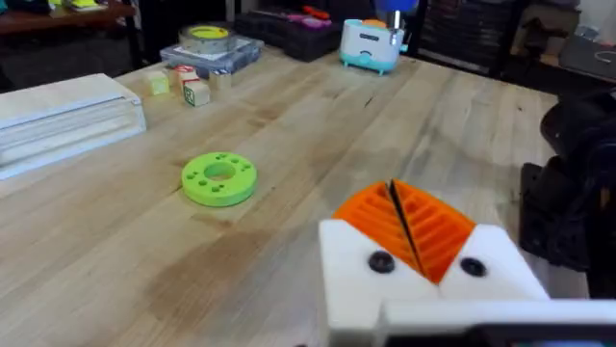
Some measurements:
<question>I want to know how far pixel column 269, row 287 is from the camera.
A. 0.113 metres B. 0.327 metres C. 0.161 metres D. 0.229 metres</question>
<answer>B</answer>
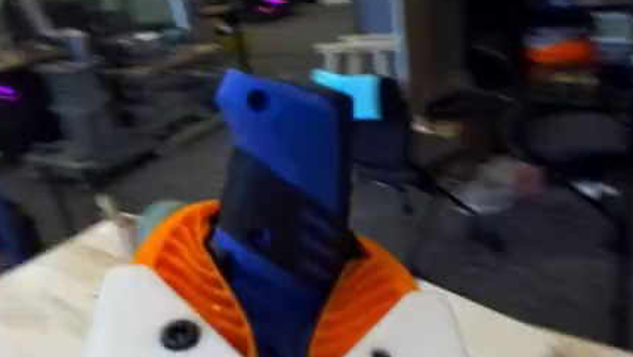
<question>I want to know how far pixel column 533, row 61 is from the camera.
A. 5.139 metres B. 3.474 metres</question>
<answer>B</answer>
